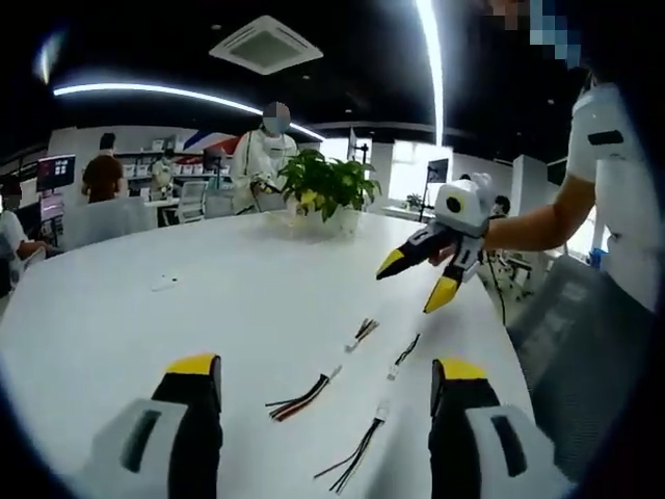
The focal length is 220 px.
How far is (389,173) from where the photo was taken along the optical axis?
204.12 inches

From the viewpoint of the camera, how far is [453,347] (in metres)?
0.245

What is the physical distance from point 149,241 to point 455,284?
2.763ft

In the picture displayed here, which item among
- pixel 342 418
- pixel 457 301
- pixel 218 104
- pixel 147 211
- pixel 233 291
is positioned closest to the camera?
pixel 342 418

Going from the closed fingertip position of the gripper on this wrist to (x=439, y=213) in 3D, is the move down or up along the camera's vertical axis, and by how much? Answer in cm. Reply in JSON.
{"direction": "up", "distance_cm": 11.3}

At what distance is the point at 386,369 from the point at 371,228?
3.225 feet

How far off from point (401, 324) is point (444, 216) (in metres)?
0.166

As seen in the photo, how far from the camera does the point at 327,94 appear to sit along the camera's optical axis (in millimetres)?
3384

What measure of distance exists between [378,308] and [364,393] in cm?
17.8

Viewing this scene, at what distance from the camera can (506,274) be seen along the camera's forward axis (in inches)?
110.93

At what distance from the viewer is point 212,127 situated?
4.582 metres

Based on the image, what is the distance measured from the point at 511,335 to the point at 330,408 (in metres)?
0.336

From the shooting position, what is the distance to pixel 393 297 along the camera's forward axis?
0.383 m

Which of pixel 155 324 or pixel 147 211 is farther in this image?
pixel 147 211

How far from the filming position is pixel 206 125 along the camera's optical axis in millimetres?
4405

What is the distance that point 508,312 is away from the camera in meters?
1.860

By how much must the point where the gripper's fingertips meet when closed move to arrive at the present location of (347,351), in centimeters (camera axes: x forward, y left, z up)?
(11.3, -2.3, -5.7)

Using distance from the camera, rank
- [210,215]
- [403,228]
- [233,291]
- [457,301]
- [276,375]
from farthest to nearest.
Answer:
1. [210,215]
2. [403,228]
3. [457,301]
4. [233,291]
5. [276,375]

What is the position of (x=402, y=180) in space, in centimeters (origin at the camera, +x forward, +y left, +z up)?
(504.3, -181.3, 195.9)

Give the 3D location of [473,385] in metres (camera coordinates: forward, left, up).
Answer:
(0.070, -0.064, -0.056)

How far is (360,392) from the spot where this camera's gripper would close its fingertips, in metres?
0.099

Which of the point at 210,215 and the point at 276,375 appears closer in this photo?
the point at 276,375

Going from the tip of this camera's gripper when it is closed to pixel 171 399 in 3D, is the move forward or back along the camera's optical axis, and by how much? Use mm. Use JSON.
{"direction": "back", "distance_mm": 70}

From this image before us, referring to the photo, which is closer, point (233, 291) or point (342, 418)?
point (342, 418)

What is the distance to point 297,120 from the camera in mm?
4831

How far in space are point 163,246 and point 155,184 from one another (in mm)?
3928

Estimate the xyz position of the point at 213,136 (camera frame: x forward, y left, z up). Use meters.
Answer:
(4.944, 3.353, 3.502)
